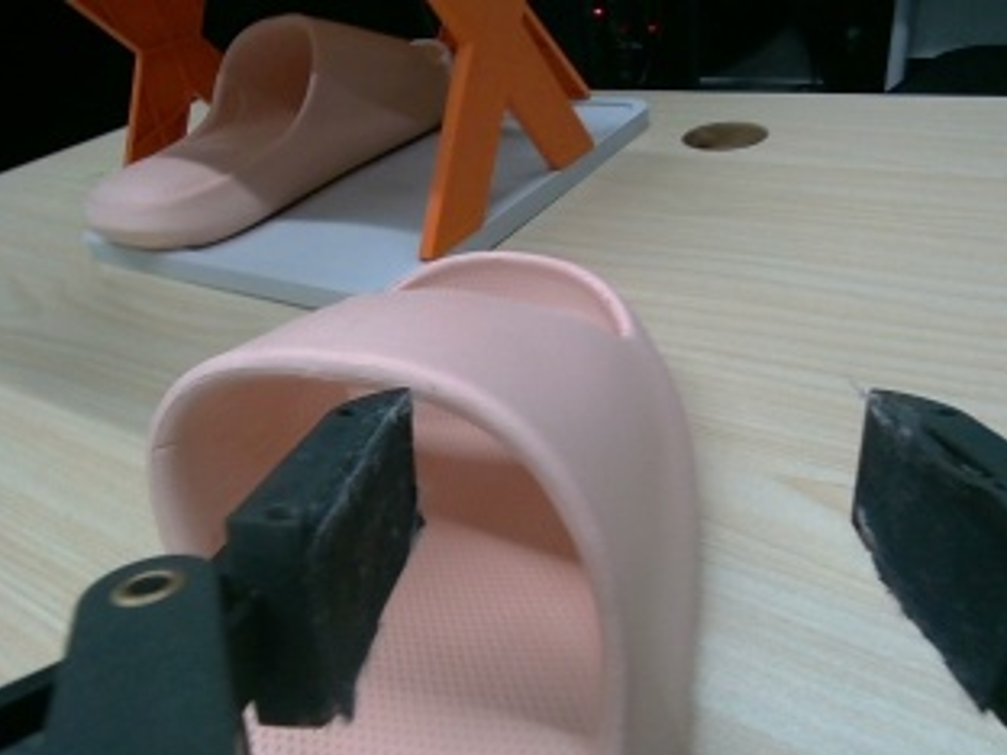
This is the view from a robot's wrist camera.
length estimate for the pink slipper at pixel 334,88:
8.0 inches.
